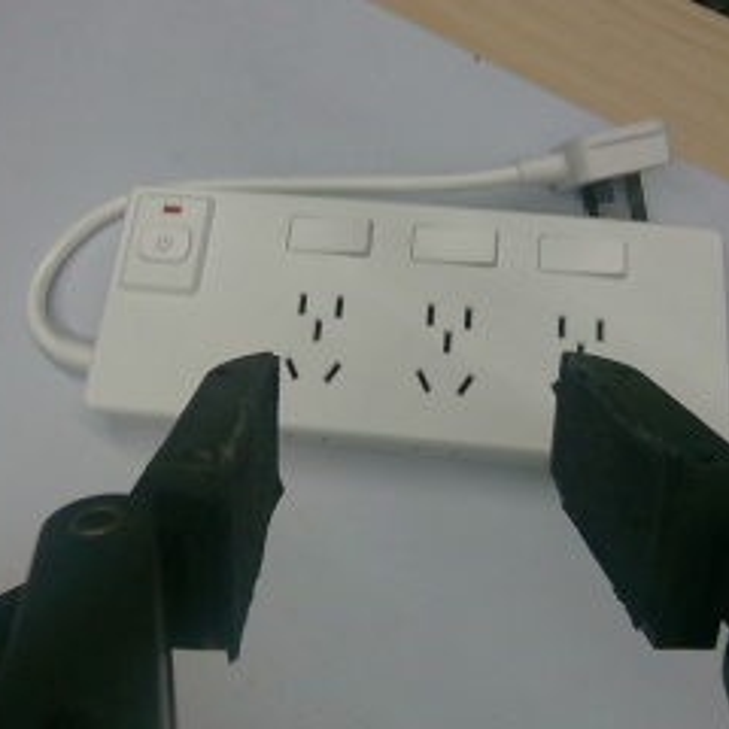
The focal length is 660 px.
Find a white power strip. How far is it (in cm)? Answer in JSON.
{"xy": [417, 305], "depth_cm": 22.3}
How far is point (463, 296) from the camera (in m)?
0.223
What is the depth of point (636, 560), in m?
0.080
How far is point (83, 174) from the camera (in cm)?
27.5
